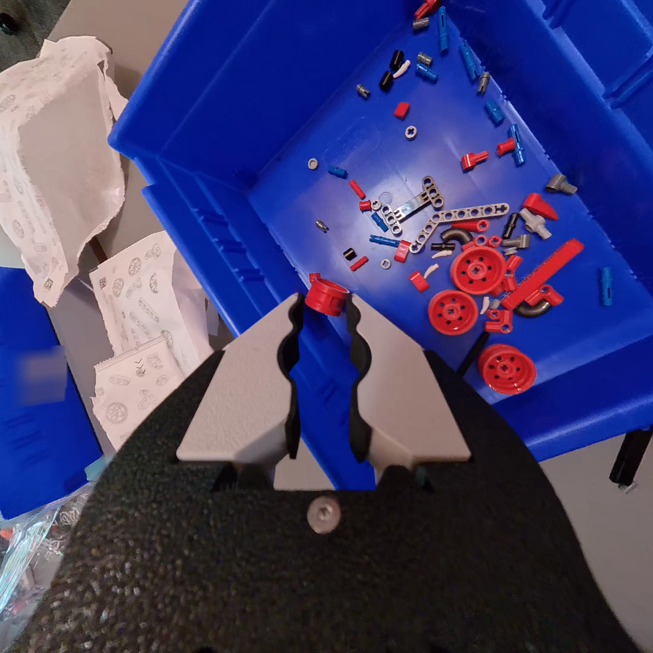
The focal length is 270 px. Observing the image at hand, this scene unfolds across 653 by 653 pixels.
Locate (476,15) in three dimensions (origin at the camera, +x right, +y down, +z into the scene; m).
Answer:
(0.086, -0.177, 0.156)

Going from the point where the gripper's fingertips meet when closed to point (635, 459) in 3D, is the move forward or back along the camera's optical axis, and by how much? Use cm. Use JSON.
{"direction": "forward", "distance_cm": 3.1}

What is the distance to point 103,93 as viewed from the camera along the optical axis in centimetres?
23.5

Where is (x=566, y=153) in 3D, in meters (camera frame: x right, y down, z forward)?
(0.139, -0.101, 0.159)

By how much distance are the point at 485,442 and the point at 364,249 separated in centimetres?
17.5

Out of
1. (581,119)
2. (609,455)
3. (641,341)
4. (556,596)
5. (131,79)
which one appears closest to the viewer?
(556,596)

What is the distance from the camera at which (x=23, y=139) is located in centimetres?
22.0

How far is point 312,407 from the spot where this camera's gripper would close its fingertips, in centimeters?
6.3

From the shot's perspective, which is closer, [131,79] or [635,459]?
[635,459]

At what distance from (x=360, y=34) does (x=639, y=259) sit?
0.22 m

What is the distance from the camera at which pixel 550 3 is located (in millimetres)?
120

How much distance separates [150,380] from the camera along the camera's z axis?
24.5 centimetres

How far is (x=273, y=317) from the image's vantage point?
11.3 cm

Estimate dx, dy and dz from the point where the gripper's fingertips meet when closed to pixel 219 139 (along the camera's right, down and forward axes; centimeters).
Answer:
(-7.3, -11.2, 3.4)

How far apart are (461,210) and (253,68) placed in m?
0.15

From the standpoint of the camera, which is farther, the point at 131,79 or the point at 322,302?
the point at 131,79

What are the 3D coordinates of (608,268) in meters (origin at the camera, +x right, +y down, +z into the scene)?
(0.173, -0.035, 0.169)

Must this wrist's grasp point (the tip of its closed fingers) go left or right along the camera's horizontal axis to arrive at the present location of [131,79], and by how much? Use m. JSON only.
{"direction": "left", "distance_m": 0.182}

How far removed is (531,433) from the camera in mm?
164

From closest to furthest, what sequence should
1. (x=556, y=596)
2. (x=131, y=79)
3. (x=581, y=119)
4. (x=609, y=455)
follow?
1. (x=556, y=596)
2. (x=581, y=119)
3. (x=609, y=455)
4. (x=131, y=79)

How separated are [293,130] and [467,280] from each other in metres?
0.17

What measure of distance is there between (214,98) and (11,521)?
654mm

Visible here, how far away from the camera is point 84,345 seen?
1.134 ft

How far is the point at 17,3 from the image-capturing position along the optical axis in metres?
1.19

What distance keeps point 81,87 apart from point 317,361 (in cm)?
29.9

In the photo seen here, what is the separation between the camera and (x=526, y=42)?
0.460ft

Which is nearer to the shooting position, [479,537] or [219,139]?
[479,537]
